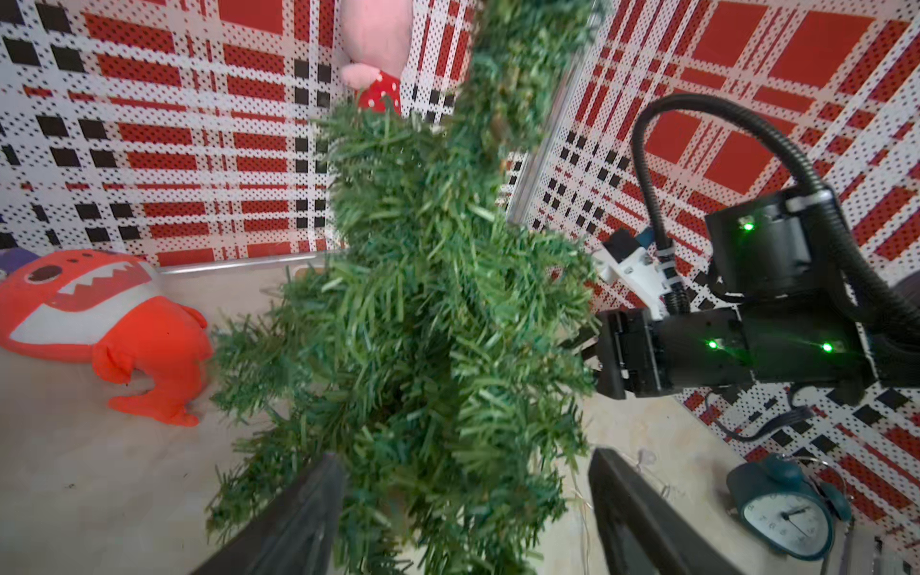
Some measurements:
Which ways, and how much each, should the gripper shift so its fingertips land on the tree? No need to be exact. Left by 3 cm, up by 1 cm, forward by 6 cm
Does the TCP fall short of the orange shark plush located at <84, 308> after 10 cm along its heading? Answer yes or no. Yes
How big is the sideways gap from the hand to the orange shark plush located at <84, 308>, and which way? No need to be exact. Left by 35 cm
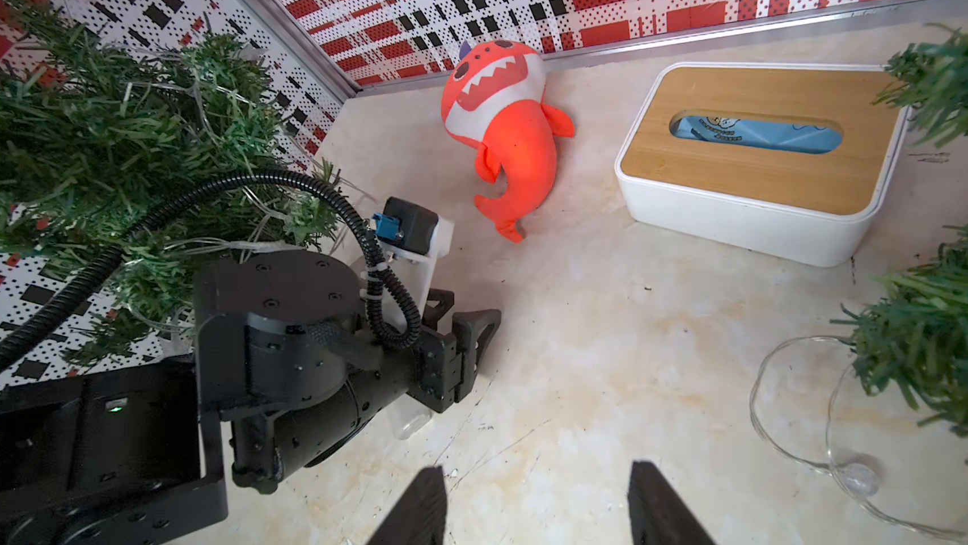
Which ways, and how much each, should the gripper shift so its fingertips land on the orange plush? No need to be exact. Left by 4 cm, up by 6 cm, forward by 36 cm
